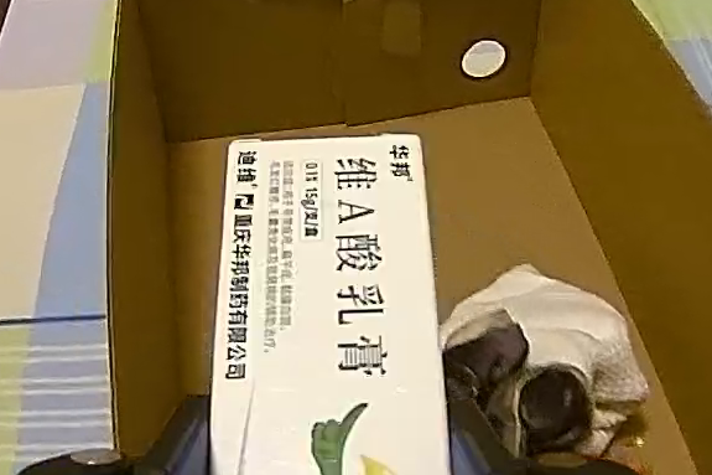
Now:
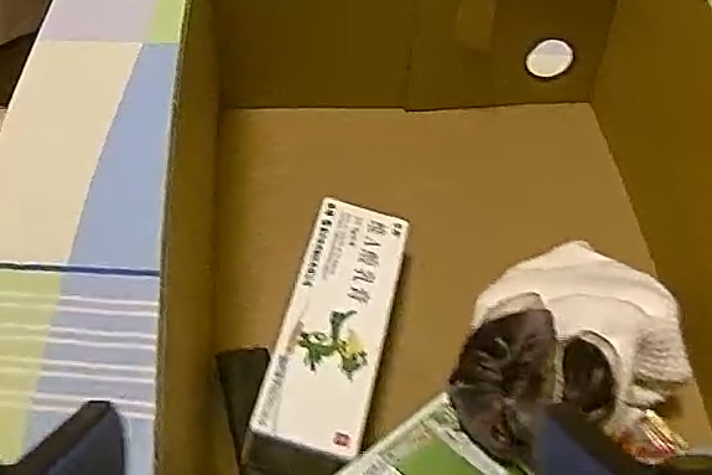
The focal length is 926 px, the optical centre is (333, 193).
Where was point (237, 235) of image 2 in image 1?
[192, 268]
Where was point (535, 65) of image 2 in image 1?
[470, 66]
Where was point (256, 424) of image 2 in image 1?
hidden
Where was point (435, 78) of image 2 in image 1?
[371, 91]
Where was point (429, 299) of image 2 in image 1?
hidden
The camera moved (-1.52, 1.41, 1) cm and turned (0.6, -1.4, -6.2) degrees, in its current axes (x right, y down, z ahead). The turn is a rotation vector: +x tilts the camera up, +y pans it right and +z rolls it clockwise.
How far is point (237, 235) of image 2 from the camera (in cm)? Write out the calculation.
Match in image 1: (192, 268)
Lens distortion: small
Corrected for the turn = (192, 268) rotated by (-0.6, 1.4, 6.2) degrees = (207, 263)
Disparity in x = 207 - 237 = -30 px
Pixels from centre = 207 - 333 = -126 px
Depth = (focal length * move right - pixels from centre * move ahead) / disparity = (926 * (-1.52) - (-126) * 1) / (-30) = (-1407.52 - (-126)) / (-30) = -1281.52 / (-30) = 42.7 cm
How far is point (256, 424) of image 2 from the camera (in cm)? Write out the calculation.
Match in image 1: hidden, so can't triangulate
Depth: about 31.6 cm
